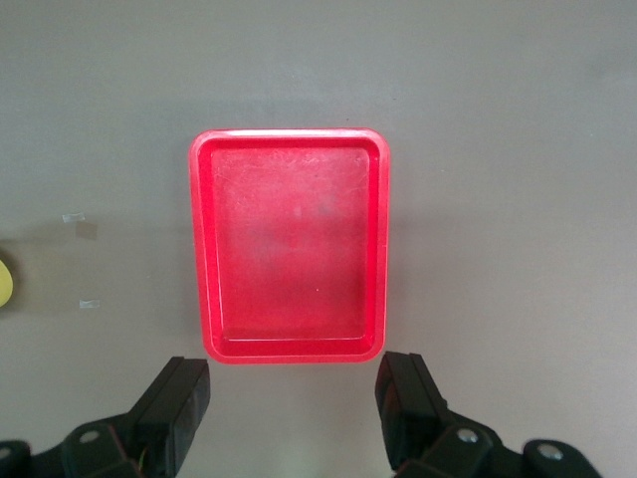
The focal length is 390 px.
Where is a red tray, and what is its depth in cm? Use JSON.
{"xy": [291, 203], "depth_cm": 54.4}
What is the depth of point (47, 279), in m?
0.566
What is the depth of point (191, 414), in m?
0.141
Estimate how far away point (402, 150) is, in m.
0.531
